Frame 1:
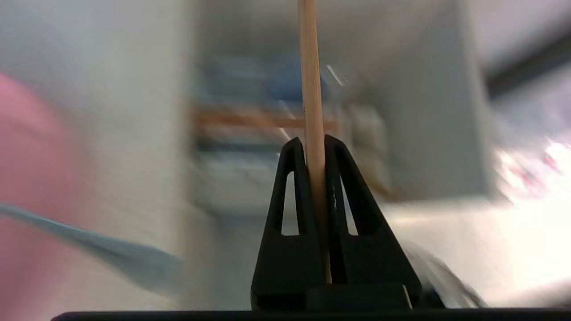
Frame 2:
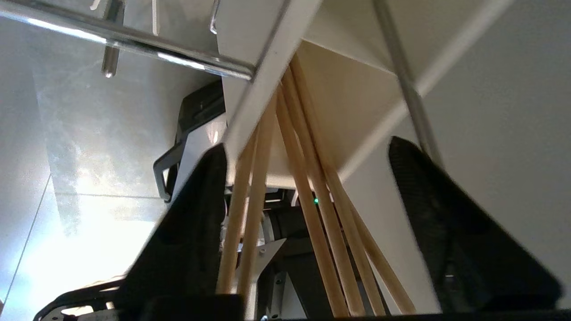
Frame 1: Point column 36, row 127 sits 0.185m from the camera.
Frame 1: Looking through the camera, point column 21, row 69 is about 0.208m away.
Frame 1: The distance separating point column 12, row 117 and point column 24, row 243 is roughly 0.083m.
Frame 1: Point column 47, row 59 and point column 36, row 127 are 0.061m apart.
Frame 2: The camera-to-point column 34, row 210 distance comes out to 0.680m.
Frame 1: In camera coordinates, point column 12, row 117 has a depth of 0.187m.
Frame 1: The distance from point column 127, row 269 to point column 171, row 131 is 0.097m.
